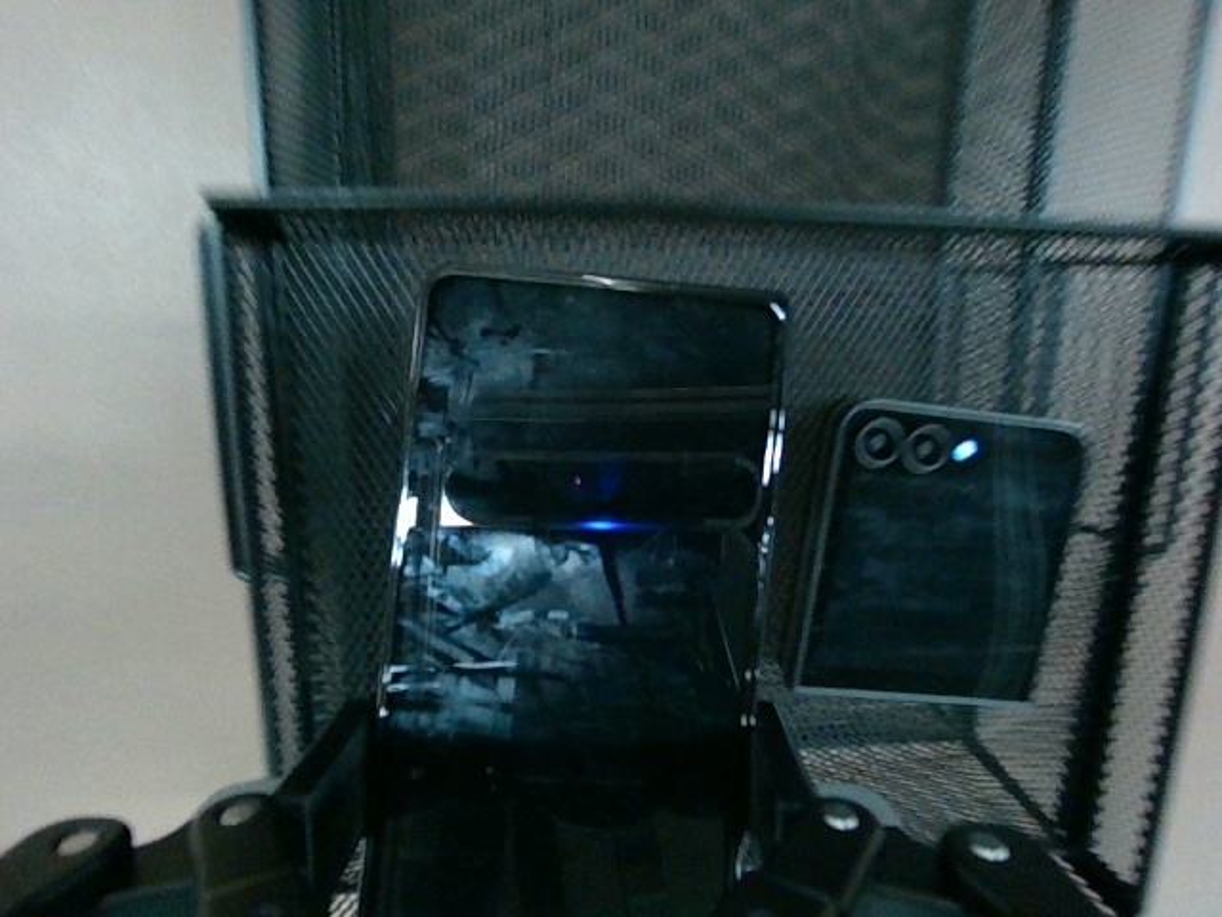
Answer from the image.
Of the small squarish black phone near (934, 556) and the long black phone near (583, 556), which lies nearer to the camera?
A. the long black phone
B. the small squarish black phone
A
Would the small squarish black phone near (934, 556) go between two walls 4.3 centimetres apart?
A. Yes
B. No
B
